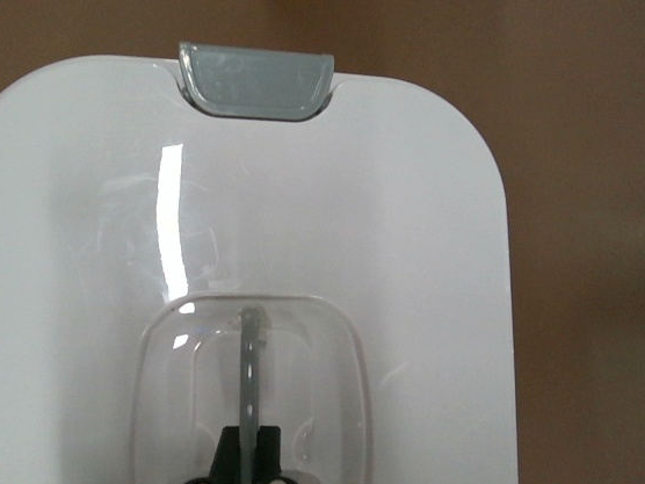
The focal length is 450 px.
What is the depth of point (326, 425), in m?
0.189
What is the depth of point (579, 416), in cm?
41.0
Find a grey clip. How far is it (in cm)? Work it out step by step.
Pixel: (231, 81)
Edge pixels: (183, 77), (329, 90)
Size in the image = sqrt((329 - 183)^2 + (90 - 77)^2) = 147 px
Actual size ≈ 6.1 cm
Distance from the camera = focal length * actual size / size in the image = 450 * 6.1 / 147 = 18.7 cm
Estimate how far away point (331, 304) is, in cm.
19.3
